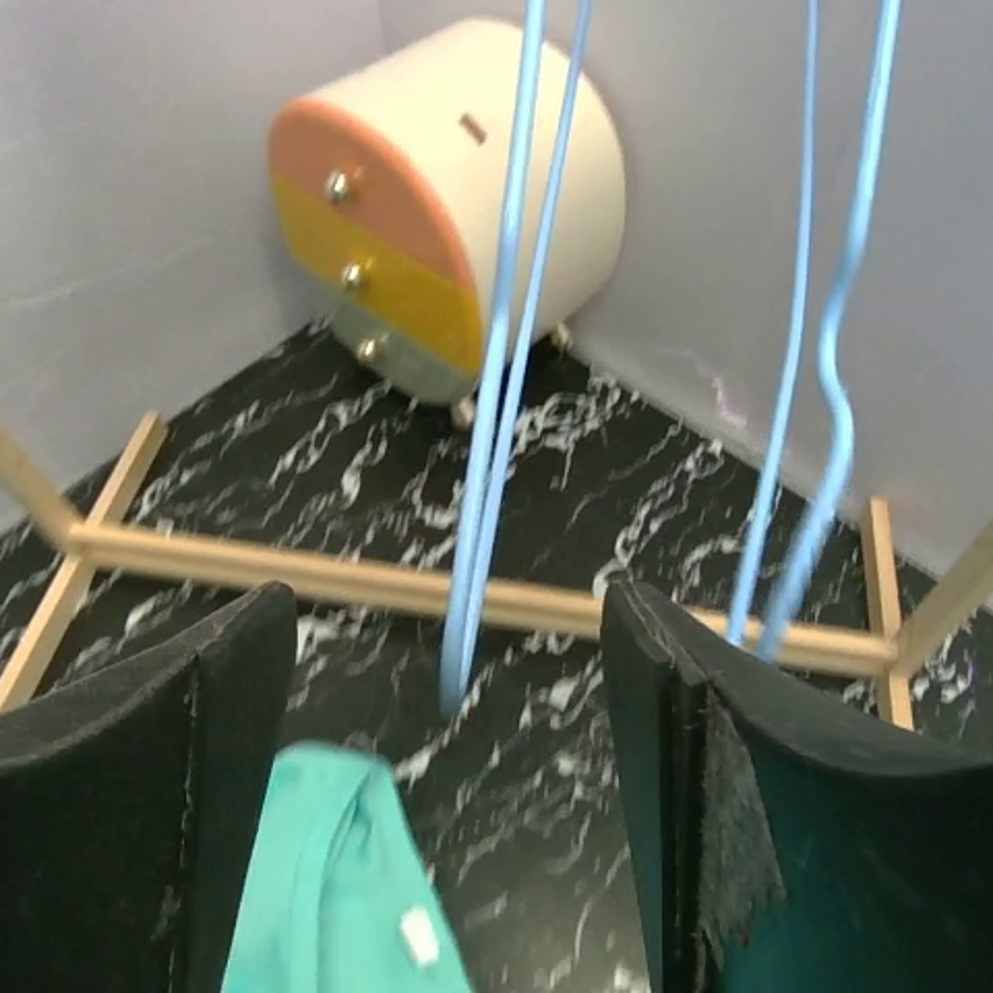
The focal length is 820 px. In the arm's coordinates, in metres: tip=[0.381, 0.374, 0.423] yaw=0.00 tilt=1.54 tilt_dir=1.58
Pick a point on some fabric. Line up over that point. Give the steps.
Fabric: at (338, 911)
Going straight down, the gripper lands at: (519, 960)
Offset right in the image ≈ -0.099 m
Offset up in the image ≈ 0.022 m
Image right, in the arm's axes = (cos(yaw), sin(yaw)) = (cos(0.00), sin(0.00)) = (1.000, 0.000)
Image up, in the arm's axes = (-sin(yaw), cos(yaw)) = (0.000, 1.000)
Move = offset right × image right + offset up × image up = -0.099 × (1.000, 0.000) + 0.022 × (0.000, 1.000) = (-0.099, 0.022) m
New position = tip + move = (0.381, 0.374) + (-0.099, 0.022) = (0.282, 0.396) m
Length of the move = √((-0.099)² + 0.022²) = 0.101 m
Lined up before the move (within 0.02 m)? 0.101 ≥ 0.02, so no
